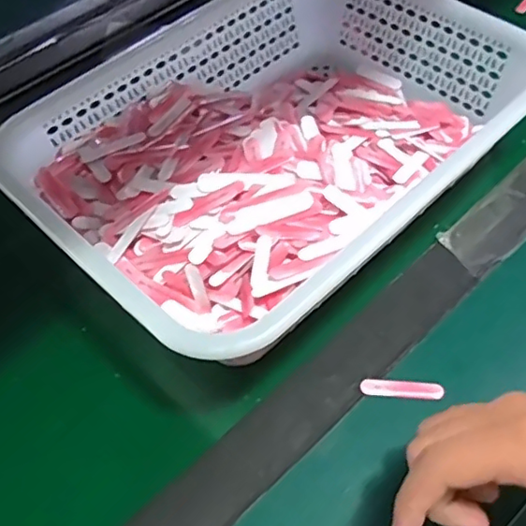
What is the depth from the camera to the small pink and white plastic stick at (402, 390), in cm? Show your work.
Edge pixels: (359, 386), (445, 393)
Actual size across the view ≈ 5.4 cm
Size in pixels = √((445 − 359)² + (393 − 386)²) = 86 px
Focal length ≈ 590 px
Depth = focal length × actual size ÷ size in pixels = 590 × 5.4 ÷ 86 = 37.0 cm
